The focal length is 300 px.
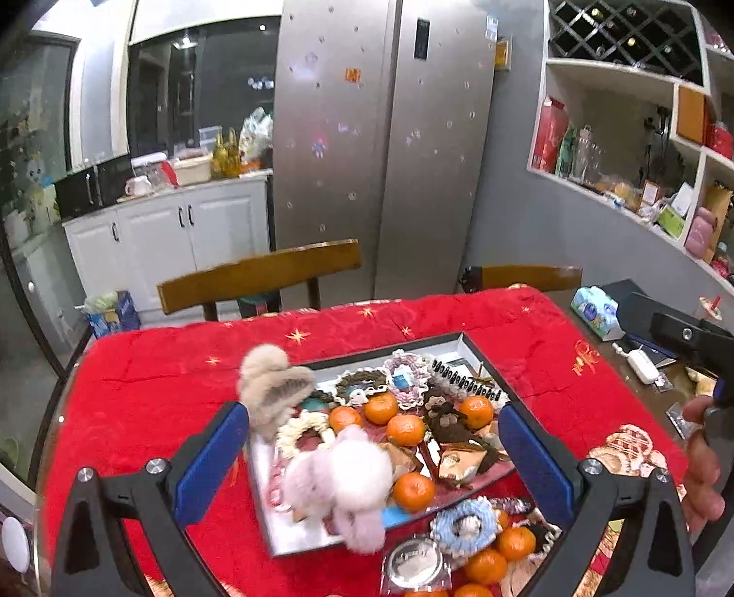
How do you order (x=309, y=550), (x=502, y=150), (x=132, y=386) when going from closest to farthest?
(x=309, y=550)
(x=132, y=386)
(x=502, y=150)

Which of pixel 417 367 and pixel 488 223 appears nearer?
pixel 417 367

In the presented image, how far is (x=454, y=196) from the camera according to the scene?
1.230 metres

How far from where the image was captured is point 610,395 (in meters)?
0.352

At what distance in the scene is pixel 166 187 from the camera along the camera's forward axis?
1.245 meters

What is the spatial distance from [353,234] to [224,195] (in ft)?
2.358

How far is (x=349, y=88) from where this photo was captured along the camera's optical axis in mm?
874

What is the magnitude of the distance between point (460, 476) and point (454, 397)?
12.6cm

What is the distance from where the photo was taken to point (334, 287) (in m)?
1.330

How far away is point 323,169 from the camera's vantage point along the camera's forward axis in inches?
40.59

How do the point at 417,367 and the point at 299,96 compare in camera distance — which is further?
the point at 299,96

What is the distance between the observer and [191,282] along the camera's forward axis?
0.555 metres

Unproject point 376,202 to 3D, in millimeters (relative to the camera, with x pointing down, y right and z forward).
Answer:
(-392, 39, 1165)

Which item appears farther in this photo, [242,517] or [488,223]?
[488,223]

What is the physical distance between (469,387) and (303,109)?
1012 millimetres

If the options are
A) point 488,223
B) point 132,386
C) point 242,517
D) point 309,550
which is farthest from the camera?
point 488,223

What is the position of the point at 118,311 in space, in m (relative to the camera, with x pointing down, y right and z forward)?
(0.049, -1.408, 1.239)

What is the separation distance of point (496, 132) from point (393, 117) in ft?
1.615

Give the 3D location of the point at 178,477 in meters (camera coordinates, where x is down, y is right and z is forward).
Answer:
(0.048, -0.053, 0.059)

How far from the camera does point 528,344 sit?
1.473 ft

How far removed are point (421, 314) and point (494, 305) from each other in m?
0.162

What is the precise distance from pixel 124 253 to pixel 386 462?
1774mm

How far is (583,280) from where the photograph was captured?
0.825 metres
